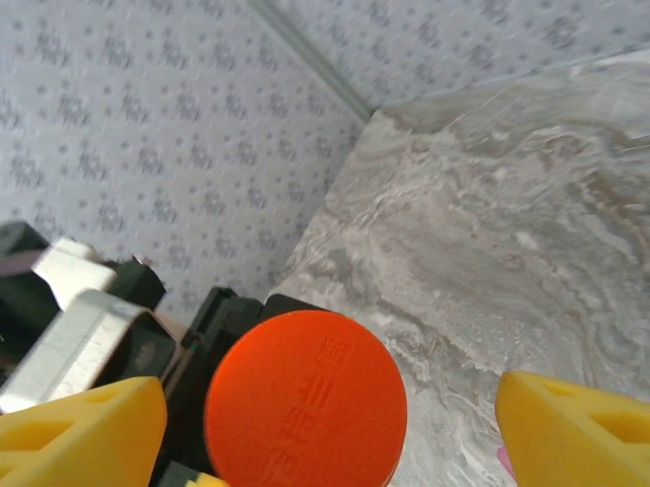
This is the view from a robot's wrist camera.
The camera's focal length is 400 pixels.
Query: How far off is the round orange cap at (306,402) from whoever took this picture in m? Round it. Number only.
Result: 0.09
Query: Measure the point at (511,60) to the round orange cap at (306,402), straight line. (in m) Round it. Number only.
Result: 0.63
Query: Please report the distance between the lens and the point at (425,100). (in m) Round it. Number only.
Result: 0.71
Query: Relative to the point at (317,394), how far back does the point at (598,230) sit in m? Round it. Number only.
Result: 0.28
